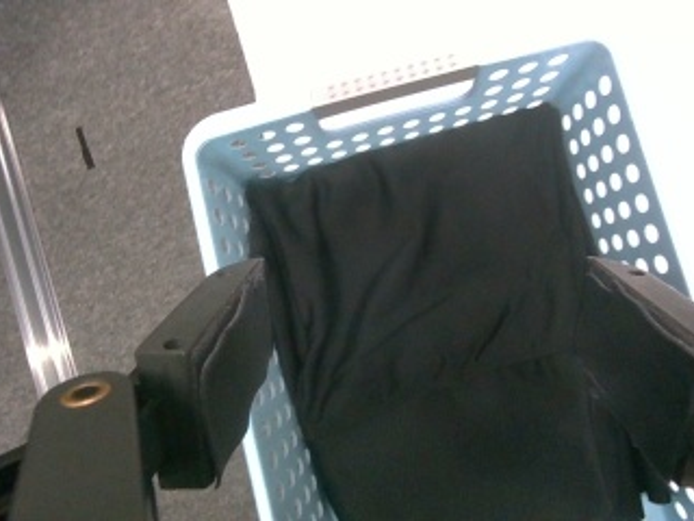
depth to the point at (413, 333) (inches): 10.4
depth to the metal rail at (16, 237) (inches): 39.5
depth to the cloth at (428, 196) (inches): 10.7
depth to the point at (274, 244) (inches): 10.3
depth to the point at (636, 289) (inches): 3.1
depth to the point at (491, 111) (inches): 10.4
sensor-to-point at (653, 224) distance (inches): 8.1
